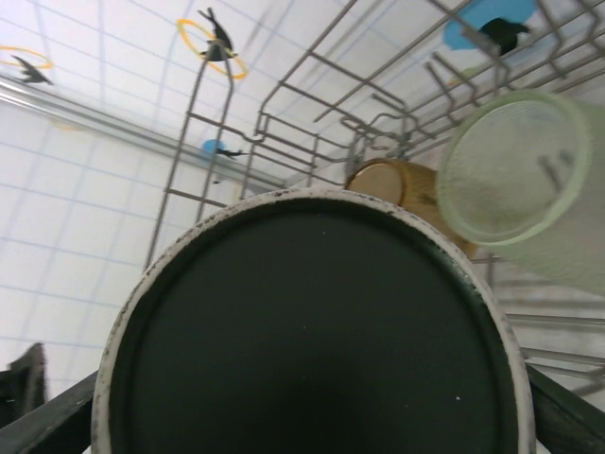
[INFO] range to the spot at pixel (319, 195): 8.0 centimetres
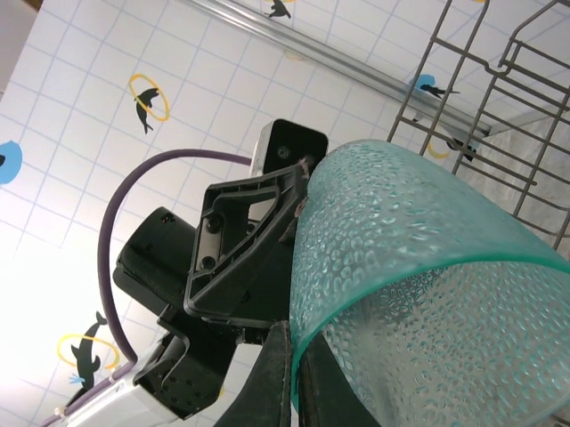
[INFO] range to the spot at pixel (431, 186): 9.0 centimetres
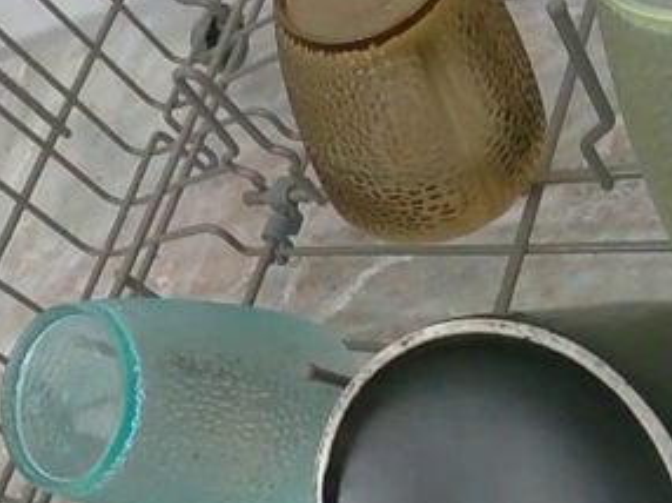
[INFO] range to the spot at pixel (144, 393): 23.3 centimetres
